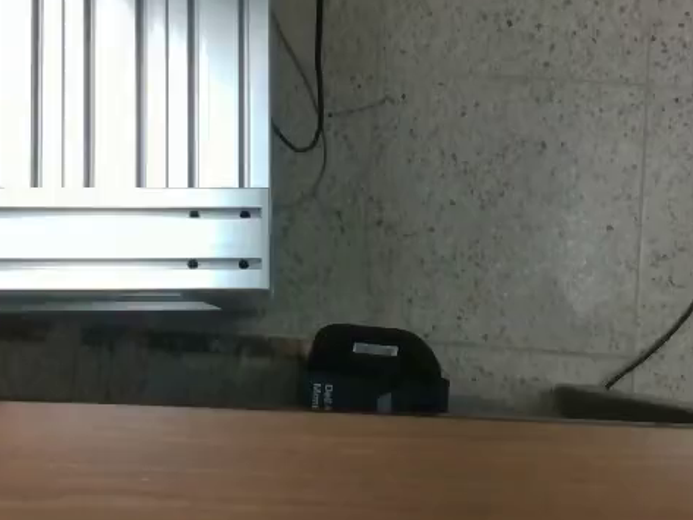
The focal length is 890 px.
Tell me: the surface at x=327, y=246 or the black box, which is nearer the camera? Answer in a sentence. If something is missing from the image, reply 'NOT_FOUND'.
The black box is closer.
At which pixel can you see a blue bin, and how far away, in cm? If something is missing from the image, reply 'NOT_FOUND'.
NOT_FOUND
